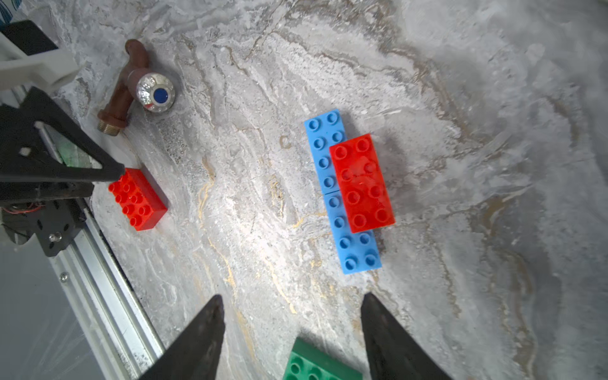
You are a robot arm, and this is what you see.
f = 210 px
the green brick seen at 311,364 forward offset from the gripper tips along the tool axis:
1.4 inches
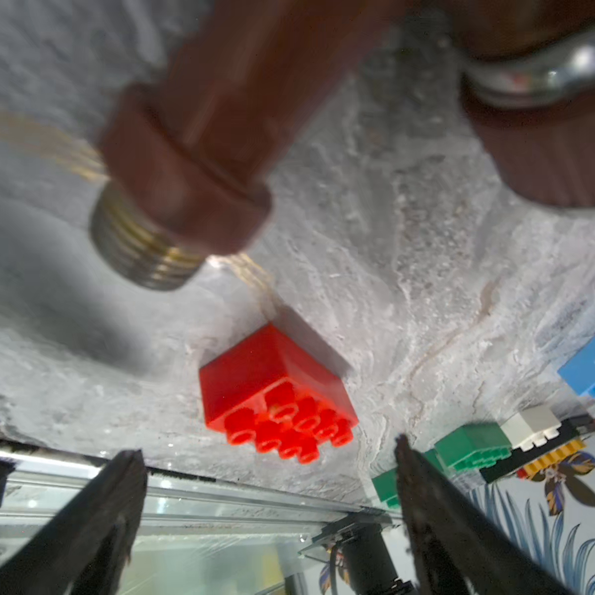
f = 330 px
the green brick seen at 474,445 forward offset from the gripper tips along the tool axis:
4.8 inches
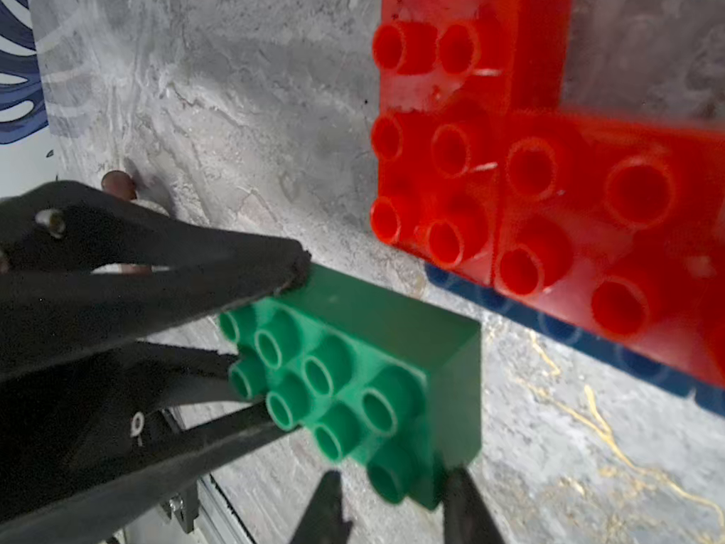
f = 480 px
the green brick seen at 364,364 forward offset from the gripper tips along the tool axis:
0.6 inches
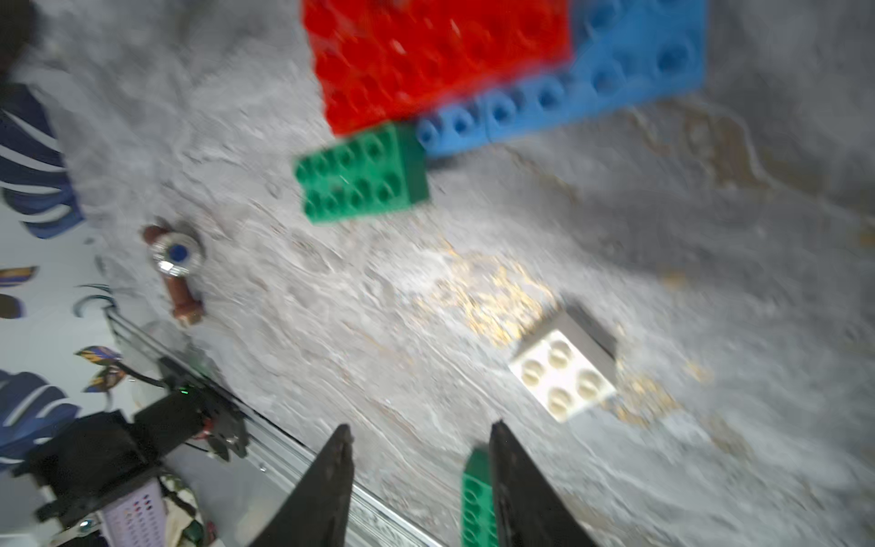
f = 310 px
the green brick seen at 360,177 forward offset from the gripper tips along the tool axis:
2.9 inches
